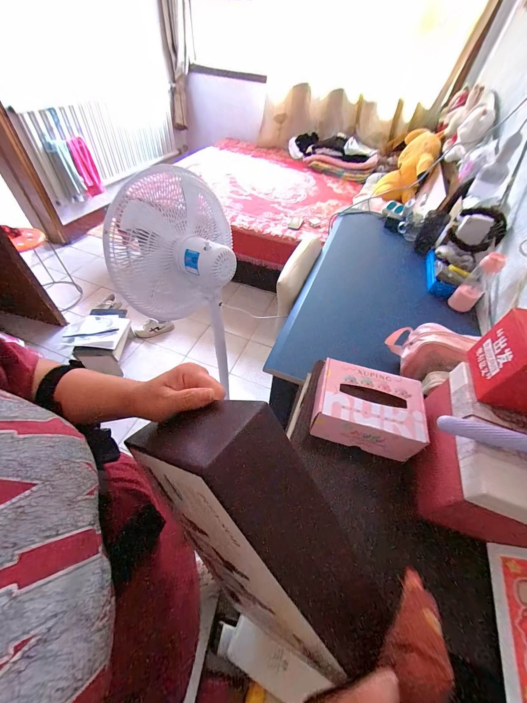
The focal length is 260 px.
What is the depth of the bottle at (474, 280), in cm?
88.5
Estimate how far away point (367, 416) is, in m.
0.46
